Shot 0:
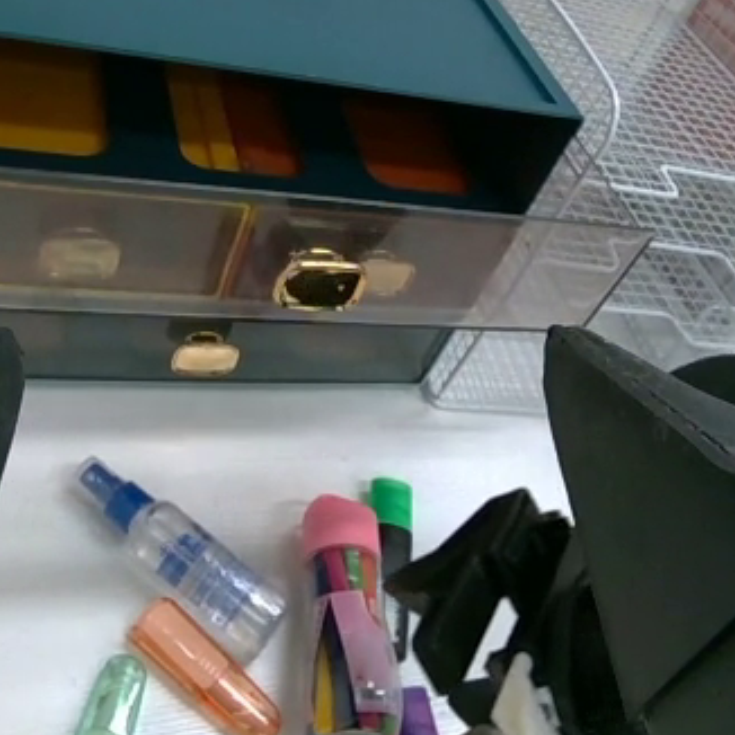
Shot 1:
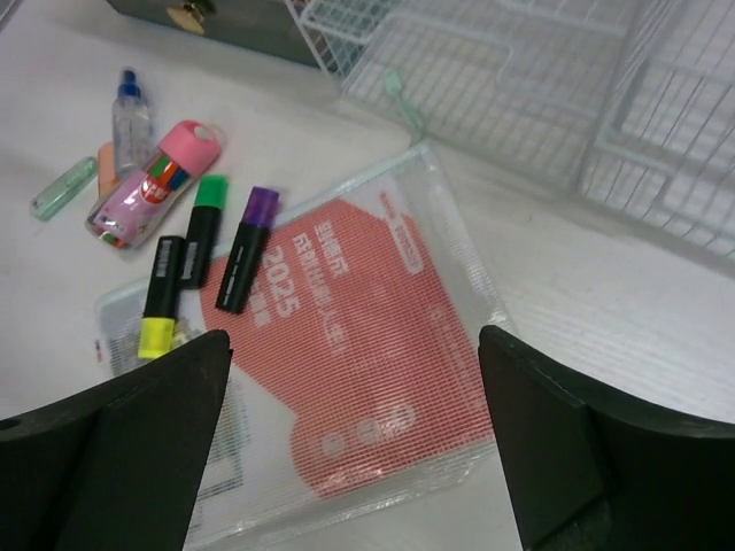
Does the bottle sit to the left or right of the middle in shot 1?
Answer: left
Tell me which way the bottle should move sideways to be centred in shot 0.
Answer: right
